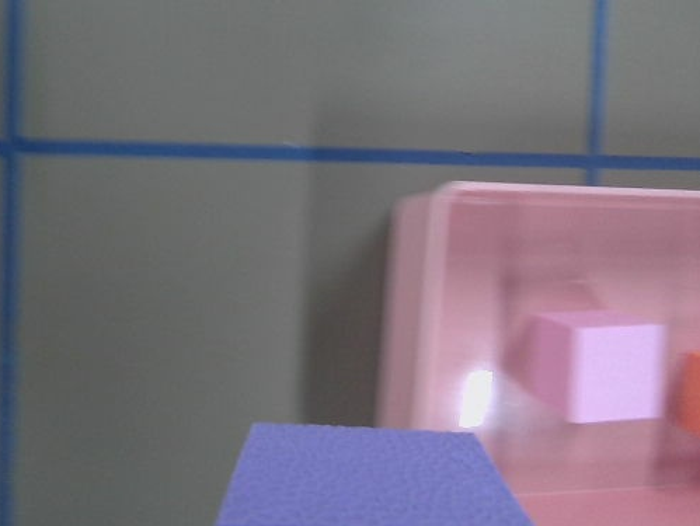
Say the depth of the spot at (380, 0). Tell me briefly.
From the lens, the spot at (380, 0) is about 42.8 cm away.
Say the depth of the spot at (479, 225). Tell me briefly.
From the lens, the spot at (479, 225) is about 45.9 cm away.
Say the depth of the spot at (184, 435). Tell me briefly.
From the lens, the spot at (184, 435) is about 43.3 cm away.
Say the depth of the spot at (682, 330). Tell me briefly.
From the lens, the spot at (682, 330) is about 48.7 cm away.
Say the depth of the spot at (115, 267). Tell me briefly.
From the lens, the spot at (115, 267) is about 40.9 cm away.
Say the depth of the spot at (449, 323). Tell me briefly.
From the lens, the spot at (449, 323) is about 46.2 cm away.
